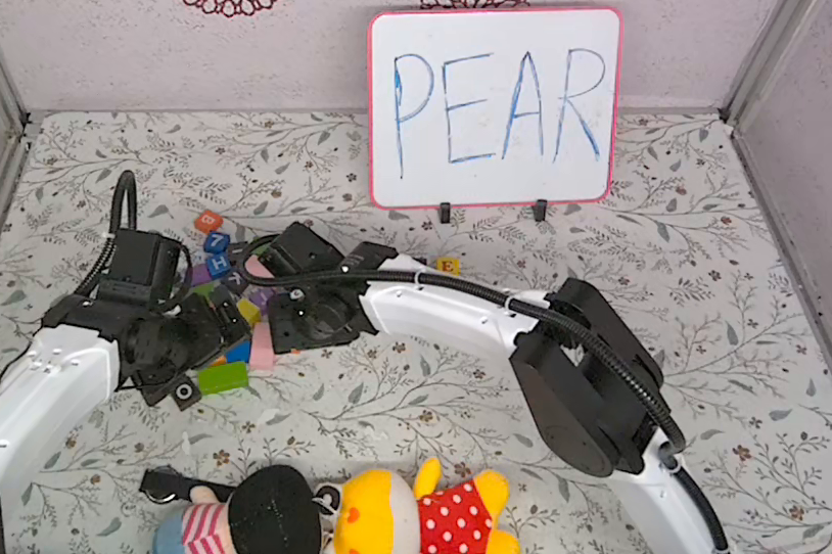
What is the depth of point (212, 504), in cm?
80.4
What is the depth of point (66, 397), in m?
0.55
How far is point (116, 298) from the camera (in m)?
0.69
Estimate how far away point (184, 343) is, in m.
0.76
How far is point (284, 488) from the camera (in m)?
0.80
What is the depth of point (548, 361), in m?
0.56
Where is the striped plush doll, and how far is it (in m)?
(266, 534), 0.743 m
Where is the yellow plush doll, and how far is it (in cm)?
(388, 533), 76.3 cm
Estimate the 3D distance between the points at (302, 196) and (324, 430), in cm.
36.2
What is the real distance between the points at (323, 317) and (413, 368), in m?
0.26
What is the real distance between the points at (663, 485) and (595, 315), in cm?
14.6
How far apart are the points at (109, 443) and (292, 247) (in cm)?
34.8
